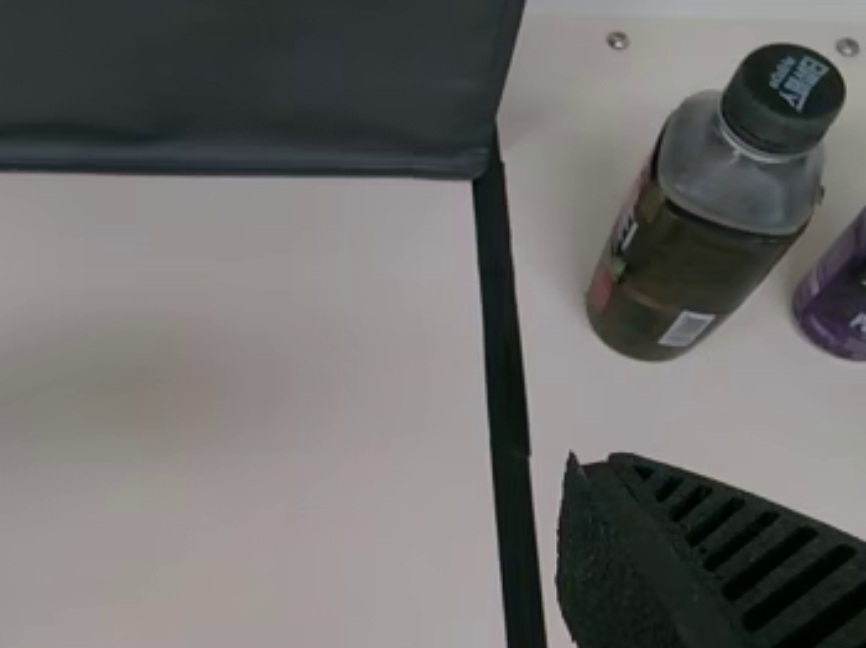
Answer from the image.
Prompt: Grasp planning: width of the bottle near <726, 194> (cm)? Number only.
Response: 6.5

